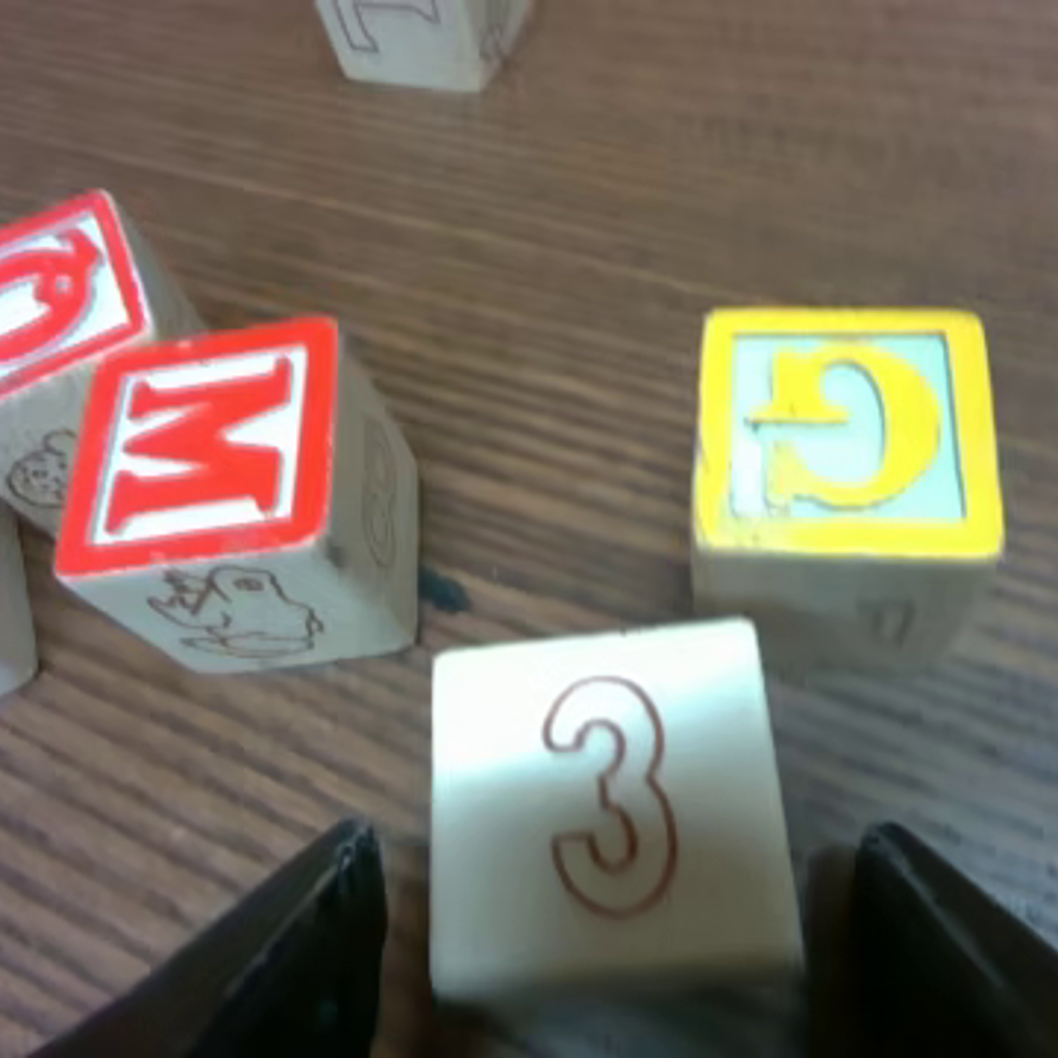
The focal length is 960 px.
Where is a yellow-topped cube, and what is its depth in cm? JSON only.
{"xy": [844, 483], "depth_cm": 9.3}
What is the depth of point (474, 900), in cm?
7.8
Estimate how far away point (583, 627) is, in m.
0.121
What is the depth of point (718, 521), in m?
0.092
